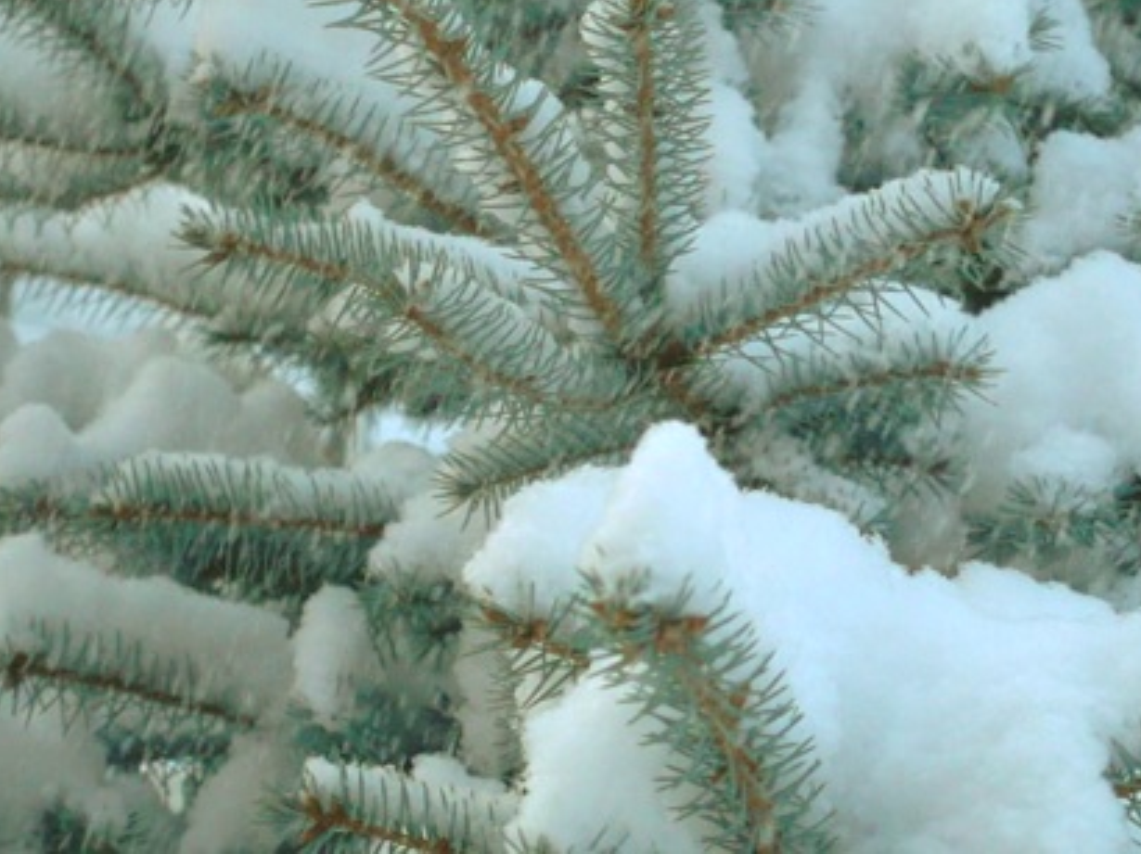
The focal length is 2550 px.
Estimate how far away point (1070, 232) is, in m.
0.958
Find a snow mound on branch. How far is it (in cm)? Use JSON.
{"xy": [1097, 376], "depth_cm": 87.6}
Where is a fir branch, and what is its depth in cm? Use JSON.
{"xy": [416, 307], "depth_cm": 76.6}
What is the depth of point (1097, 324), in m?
0.885
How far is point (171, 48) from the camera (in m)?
0.979
